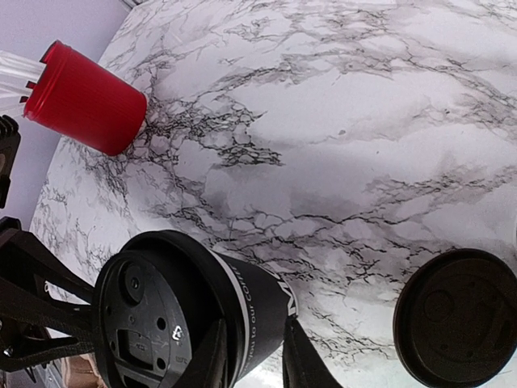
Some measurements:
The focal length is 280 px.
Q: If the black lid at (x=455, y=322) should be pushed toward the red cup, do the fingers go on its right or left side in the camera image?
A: right
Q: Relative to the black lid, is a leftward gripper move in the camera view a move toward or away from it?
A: away from
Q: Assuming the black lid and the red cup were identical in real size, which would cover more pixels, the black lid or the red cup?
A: the black lid
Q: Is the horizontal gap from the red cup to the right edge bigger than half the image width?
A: yes
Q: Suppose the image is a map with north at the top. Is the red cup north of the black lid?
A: yes
